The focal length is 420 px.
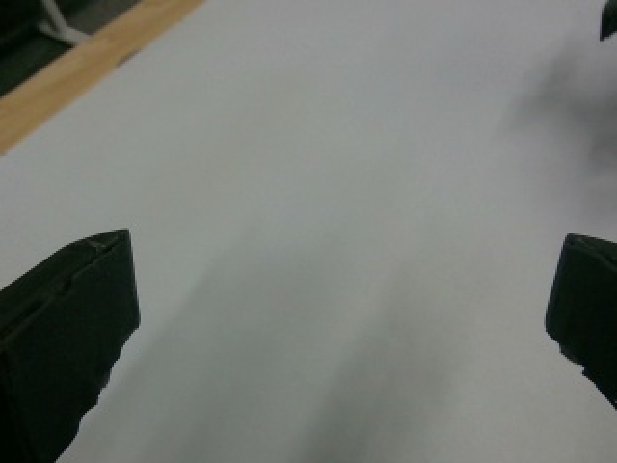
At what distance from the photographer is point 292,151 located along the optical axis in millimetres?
285

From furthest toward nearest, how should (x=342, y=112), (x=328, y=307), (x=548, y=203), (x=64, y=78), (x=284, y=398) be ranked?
(x=64, y=78)
(x=342, y=112)
(x=548, y=203)
(x=328, y=307)
(x=284, y=398)

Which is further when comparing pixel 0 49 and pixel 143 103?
pixel 0 49

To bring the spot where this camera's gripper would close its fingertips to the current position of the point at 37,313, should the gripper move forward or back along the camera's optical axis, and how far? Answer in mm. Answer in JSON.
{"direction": "back", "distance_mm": 53}

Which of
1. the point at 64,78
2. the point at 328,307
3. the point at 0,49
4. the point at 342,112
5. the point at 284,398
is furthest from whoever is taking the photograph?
the point at 0,49

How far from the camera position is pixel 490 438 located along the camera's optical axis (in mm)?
181

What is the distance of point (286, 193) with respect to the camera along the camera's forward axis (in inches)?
10.39

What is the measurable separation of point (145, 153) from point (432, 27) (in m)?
0.261

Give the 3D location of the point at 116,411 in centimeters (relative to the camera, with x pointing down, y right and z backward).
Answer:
(8.4, -9.0, -19.3)

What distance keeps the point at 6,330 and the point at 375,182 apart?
230 mm

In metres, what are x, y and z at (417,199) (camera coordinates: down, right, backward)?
(-0.019, 0.067, -0.257)

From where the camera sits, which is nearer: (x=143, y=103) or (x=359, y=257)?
(x=359, y=257)

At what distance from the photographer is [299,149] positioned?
0.286 metres

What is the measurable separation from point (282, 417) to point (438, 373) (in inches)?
2.99

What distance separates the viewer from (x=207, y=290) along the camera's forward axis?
22.8 cm

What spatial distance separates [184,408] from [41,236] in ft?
0.480

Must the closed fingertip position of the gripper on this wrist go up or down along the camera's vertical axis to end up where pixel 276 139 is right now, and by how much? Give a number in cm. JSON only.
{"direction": "up", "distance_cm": 7.1}

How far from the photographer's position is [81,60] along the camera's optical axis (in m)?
0.389

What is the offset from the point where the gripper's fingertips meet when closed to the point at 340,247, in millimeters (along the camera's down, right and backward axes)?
(2, 10, -126)

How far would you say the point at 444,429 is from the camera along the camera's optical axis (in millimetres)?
184

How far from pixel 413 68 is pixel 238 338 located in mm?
248

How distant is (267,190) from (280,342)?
0.101 metres

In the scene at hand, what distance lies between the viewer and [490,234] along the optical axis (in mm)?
241

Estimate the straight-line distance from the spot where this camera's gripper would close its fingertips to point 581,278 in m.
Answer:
0.055

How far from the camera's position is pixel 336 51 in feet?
1.144

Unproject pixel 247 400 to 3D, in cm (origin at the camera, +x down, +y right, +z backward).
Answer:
(7.9, -2.8, -19.4)

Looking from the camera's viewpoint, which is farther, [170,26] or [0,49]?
[0,49]
